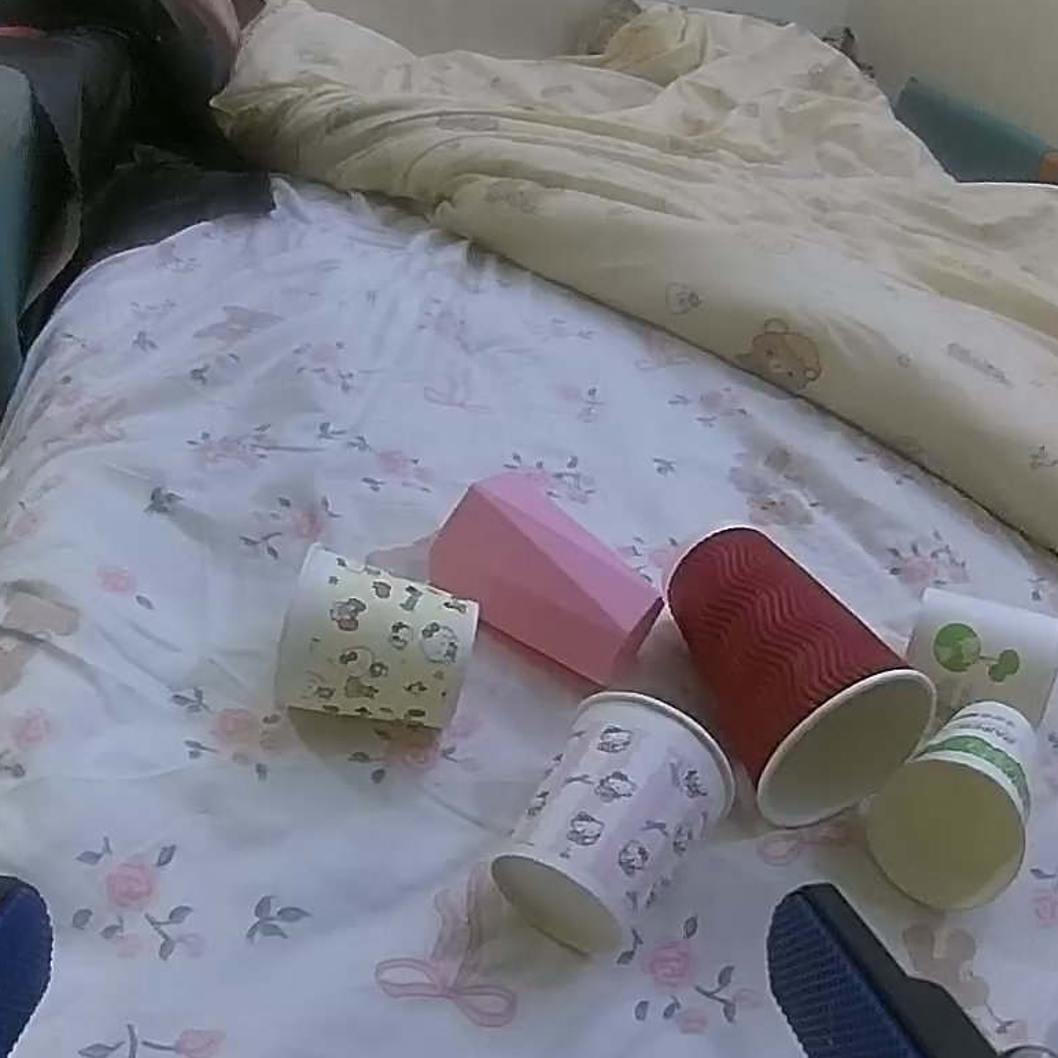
- Suppose the pink-print cup at (642,782) is rotated so it points at the red cup at (817,708). Does it then point left or right in the camera's view?
- Right.
- In standard image pixel coordinates, would the check x(the red cup at (817,708)) < x(the pink-print cup at (642,782)) pass?
- No.
